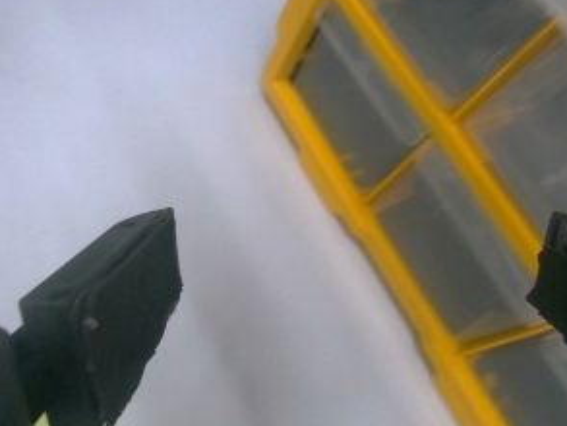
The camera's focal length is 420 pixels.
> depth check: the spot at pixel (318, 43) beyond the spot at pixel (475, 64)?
yes
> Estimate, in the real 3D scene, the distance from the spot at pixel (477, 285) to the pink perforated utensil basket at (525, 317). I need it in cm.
no pink perforated utensil basket in this image
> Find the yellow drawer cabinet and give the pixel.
(446, 171)
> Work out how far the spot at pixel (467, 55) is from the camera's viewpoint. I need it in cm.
21.3 cm
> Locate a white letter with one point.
no white letter in view
